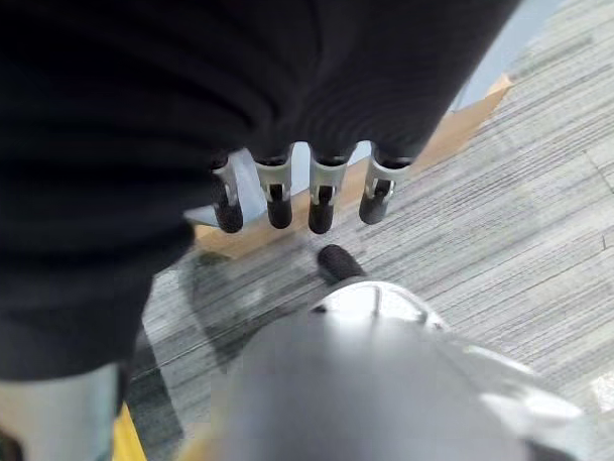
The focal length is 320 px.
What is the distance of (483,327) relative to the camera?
0.536m

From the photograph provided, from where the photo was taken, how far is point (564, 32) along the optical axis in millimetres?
581

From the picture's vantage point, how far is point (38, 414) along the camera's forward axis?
0.229ft

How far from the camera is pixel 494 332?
1.750ft

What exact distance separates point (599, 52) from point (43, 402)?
0.830 metres

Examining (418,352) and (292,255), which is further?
(292,255)

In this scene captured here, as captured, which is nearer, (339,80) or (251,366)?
(339,80)

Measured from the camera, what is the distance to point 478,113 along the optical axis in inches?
18.46

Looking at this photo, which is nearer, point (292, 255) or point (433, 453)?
point (433, 453)

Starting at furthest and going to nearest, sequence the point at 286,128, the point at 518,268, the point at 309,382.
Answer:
the point at 518,268 > the point at 309,382 > the point at 286,128

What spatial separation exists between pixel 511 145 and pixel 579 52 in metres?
0.201

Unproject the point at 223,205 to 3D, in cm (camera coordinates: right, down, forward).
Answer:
(-3.9, -1.2, 14.5)

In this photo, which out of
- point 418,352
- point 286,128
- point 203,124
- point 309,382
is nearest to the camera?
point 203,124

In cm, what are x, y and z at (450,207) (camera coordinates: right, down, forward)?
(24.8, -3.9, 56.7)

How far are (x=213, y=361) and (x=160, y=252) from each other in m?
0.576

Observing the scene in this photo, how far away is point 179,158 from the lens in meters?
0.062

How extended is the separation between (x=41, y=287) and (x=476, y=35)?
0.316 ft

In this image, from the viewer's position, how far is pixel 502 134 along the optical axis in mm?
572

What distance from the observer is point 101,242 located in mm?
59

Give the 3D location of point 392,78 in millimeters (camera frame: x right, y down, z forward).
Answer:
(19, -34, 74)

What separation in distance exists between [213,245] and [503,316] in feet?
1.611

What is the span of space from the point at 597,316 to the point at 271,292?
0.534 metres

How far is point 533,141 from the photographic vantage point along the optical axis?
22.26 inches
